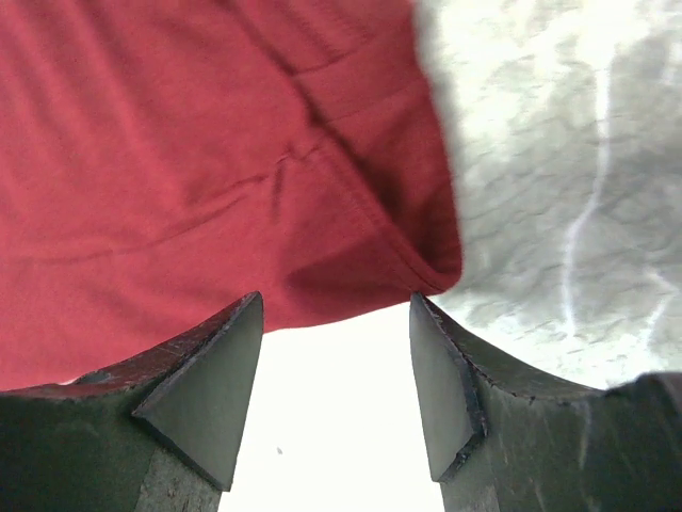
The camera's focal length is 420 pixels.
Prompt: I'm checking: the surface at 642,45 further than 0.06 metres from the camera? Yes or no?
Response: Yes.

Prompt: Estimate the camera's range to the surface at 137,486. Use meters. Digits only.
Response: 0.068

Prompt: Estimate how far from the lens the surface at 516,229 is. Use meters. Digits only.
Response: 0.144

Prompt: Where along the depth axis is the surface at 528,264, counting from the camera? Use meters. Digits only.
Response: 0.147

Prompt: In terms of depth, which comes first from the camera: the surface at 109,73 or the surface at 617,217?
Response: surface at 617,217

